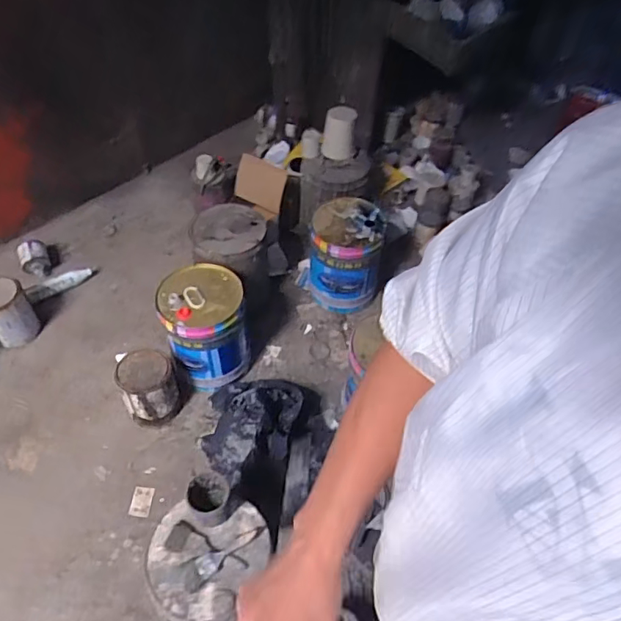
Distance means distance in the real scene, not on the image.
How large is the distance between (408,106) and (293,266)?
3.068 feet

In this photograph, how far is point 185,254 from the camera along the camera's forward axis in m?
2.092

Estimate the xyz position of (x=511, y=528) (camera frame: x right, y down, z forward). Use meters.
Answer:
(0.108, 0.117, 0.284)

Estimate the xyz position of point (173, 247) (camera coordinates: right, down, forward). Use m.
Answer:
(-0.543, -0.252, 2.094)

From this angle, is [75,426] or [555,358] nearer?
[555,358]

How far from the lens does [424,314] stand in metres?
0.435

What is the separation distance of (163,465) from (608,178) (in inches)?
58.90

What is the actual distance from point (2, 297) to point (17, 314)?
2.90 inches

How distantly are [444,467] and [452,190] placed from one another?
205.0 cm

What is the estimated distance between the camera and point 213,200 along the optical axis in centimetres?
213.1

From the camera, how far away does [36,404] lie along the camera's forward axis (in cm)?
161.4

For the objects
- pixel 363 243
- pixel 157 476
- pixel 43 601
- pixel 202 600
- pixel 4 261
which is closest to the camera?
pixel 202 600

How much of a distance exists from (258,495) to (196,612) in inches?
14.45

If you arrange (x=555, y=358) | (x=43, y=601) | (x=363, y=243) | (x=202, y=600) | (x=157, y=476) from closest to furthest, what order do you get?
(x=555, y=358)
(x=202, y=600)
(x=43, y=601)
(x=157, y=476)
(x=363, y=243)

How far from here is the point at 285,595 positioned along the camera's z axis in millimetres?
452

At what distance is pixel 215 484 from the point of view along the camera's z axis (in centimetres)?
113.1

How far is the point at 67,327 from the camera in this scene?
6.211ft

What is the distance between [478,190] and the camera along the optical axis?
226.2 cm

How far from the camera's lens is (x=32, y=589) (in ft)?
4.337

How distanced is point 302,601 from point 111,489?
1.204 meters

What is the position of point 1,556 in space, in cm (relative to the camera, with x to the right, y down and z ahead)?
(-79.6, 63.2, 135.9)

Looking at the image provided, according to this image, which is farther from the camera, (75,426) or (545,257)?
(75,426)

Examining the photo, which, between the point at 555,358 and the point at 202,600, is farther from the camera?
the point at 202,600
